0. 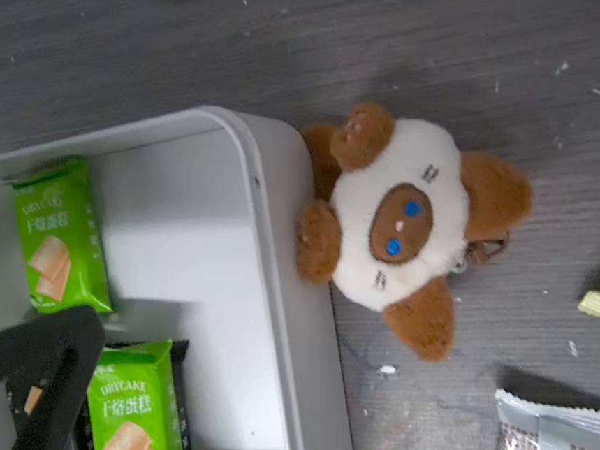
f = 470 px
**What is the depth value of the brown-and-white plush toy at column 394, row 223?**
The camera is 0.176 meters from the brown-and-white plush toy at column 394, row 223.

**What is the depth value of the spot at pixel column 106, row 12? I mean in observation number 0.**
I'd estimate 0.272 meters.

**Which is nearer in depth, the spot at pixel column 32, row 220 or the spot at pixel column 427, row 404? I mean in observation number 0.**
Going with the spot at pixel column 427, row 404.

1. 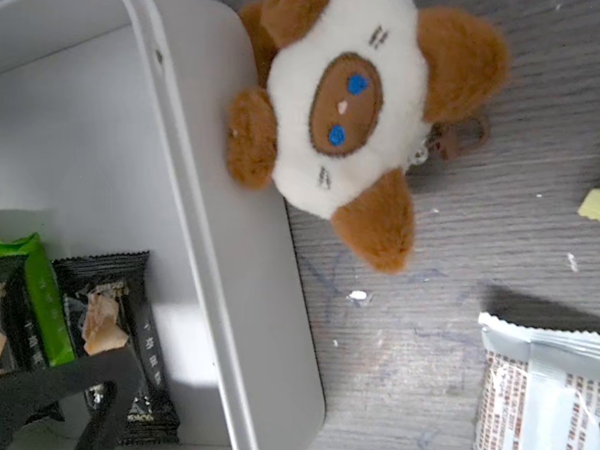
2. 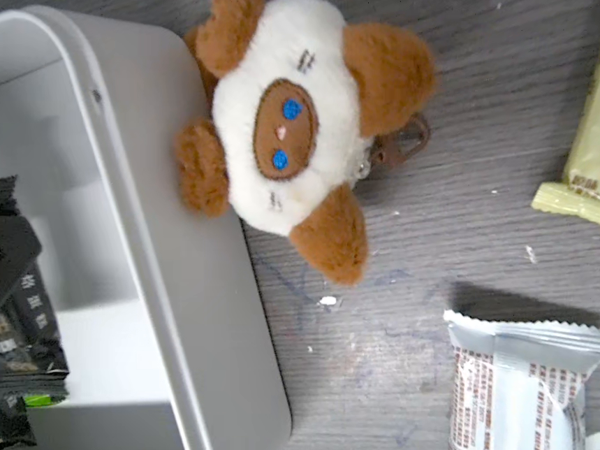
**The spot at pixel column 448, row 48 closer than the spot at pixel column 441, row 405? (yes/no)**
Yes

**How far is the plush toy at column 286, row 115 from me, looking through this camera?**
I'd estimate 0.146 meters.

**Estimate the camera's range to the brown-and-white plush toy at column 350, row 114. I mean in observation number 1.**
Close to 0.141 meters.

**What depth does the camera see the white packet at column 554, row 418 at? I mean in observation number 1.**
Roughly 0.150 meters from the viewpoint.

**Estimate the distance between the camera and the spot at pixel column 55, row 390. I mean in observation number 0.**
0.154 meters from the camera.

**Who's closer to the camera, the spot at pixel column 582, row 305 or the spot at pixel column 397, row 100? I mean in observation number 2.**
That's the spot at pixel column 397, row 100.

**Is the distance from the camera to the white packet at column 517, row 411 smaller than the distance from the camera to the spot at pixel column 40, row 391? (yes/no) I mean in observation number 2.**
Yes

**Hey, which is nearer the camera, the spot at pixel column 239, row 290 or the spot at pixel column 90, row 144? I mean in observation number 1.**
The spot at pixel column 239, row 290 is closer to the camera.

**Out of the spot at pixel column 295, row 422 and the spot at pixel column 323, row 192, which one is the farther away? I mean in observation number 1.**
My answer is the spot at pixel column 295, row 422.

